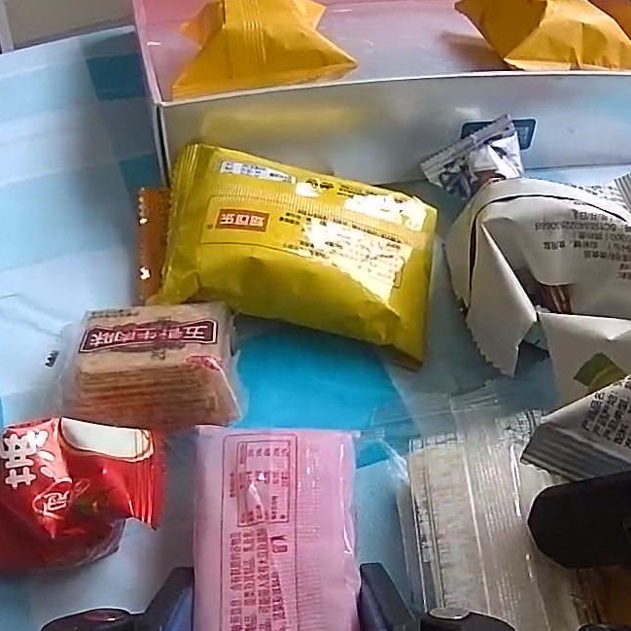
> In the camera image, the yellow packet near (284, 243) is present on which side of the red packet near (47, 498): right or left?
Right.
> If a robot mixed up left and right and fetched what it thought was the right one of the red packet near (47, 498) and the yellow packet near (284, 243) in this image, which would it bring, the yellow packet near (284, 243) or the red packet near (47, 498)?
The red packet.
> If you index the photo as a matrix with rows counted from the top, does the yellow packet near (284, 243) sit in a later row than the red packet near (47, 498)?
No.
